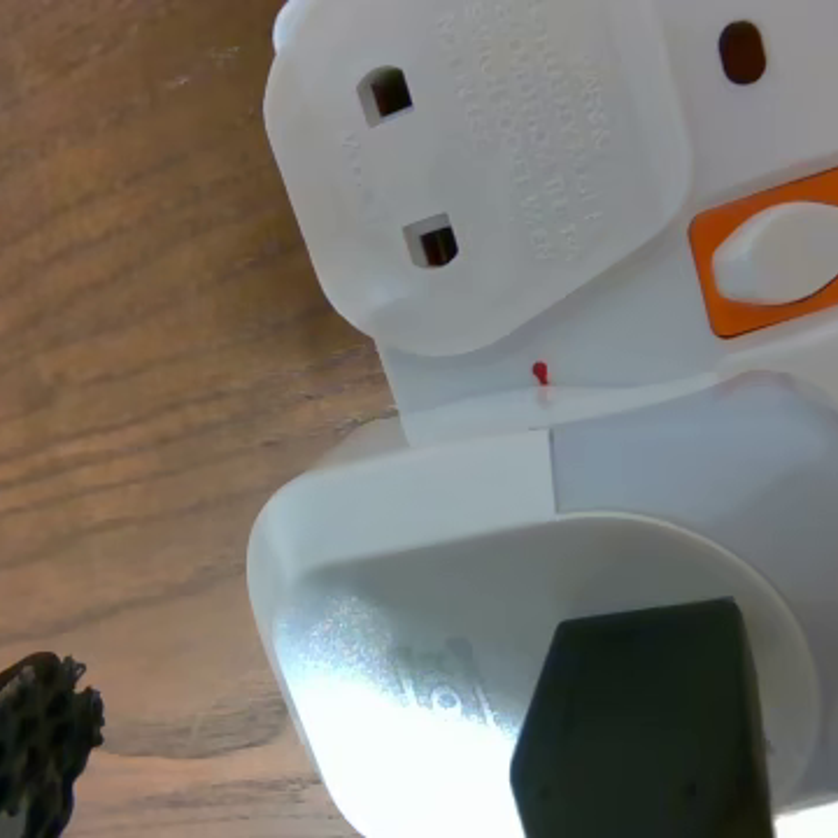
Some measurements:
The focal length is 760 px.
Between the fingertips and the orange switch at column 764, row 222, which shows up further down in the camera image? the fingertips
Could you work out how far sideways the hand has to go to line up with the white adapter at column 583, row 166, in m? 0.018 right
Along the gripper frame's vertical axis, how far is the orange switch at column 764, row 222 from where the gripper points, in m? 0.055 up
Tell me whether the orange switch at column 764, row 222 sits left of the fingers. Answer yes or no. no
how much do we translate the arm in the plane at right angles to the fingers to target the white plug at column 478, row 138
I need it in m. 0.006 right, then 0.064 up
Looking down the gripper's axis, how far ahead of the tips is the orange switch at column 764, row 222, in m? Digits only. 0.018
